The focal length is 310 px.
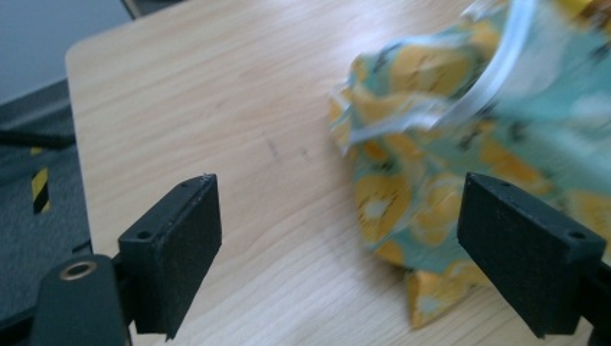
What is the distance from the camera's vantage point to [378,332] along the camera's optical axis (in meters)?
0.17

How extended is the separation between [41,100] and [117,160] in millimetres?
1310

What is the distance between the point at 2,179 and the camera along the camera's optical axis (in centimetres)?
110.1

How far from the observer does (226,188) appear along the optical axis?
0.24 m

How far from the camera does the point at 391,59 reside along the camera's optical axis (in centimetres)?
17.7

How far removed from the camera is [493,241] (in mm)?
83

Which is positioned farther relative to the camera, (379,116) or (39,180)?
(39,180)

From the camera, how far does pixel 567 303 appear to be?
2.54 inches

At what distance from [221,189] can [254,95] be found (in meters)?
0.10

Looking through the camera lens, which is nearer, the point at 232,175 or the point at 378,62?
the point at 378,62

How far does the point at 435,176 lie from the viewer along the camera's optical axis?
160 millimetres

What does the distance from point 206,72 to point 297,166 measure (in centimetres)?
15.5

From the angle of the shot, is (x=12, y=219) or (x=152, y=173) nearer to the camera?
(x=152, y=173)

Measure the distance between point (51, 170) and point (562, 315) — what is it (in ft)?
4.61

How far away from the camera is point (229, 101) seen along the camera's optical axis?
0.955 ft

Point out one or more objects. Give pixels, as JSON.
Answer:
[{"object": "bag", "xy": [447, 152]}]

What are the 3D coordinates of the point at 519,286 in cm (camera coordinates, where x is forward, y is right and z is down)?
(7.5, 5.1, 2.7)

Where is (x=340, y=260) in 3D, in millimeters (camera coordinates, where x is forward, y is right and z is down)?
(199, 22, 55)
